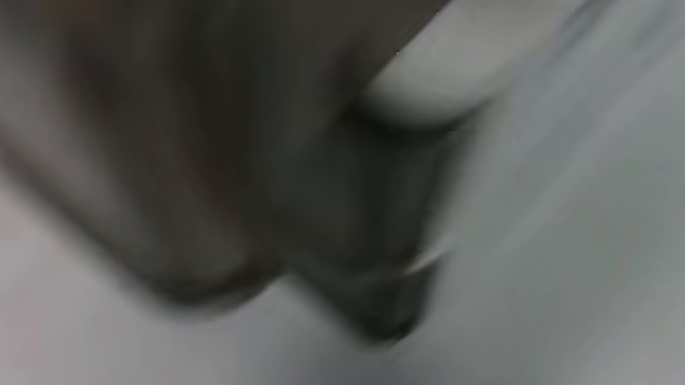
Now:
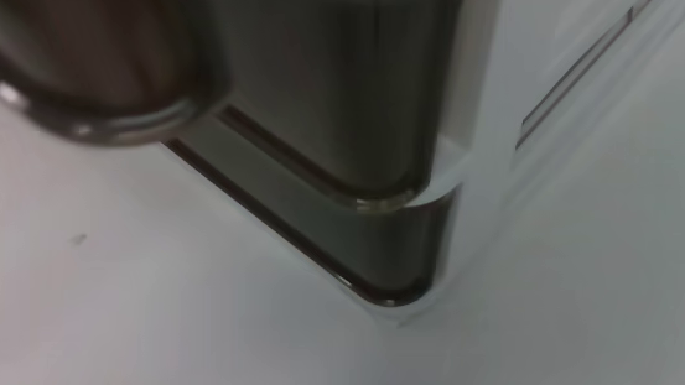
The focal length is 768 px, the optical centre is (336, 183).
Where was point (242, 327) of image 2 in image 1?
[240, 378]
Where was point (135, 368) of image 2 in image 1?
out of view
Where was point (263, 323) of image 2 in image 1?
[257, 374]
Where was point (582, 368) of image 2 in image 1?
out of view
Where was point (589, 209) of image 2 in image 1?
[518, 267]
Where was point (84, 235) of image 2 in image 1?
[104, 306]
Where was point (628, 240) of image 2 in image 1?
[550, 292]
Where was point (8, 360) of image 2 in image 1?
out of view
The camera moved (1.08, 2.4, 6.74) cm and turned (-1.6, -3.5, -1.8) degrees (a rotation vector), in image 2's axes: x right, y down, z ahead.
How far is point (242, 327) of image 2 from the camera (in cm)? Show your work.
Match in image 1: (240, 378)
Lens distortion: small
Corrected for the turn = (240, 378) rotated by (1.6, 3.5, 1.8) degrees = (282, 352)
Parallax in x = 282 - 242 = 40 px
Pixels from centre = 282 - 336 = -54 px
Depth = (focal length · move right - pixels from centre · move ahead) / parallax = (768 · 1.08 - (-54) · 6.74) / 40 = (829.44 - (-363.96)) / 40 = 1193.4 / 40 = 29.8 cm
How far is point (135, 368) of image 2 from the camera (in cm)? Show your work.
Match in image 1: out of view, so can't triangulate
Depth by eye ≈ 28.7 cm
